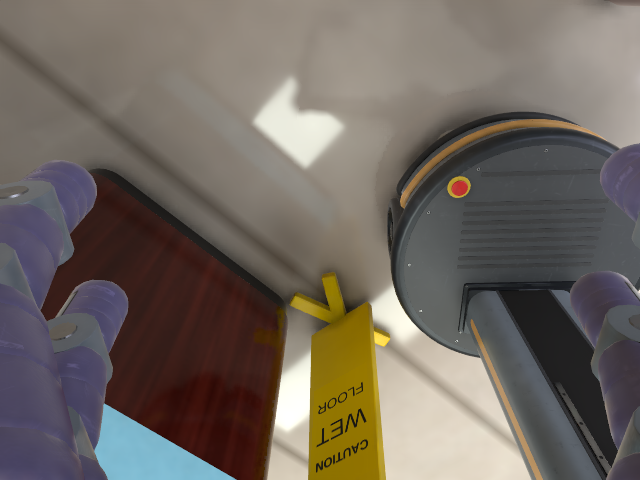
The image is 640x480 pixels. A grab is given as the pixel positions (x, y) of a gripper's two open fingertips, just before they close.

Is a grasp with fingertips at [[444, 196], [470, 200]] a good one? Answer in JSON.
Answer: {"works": false, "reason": "slips"}

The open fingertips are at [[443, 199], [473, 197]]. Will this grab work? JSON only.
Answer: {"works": false, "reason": "slips"}

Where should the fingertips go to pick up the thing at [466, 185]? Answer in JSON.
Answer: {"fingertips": [[447, 187], [471, 187]]}

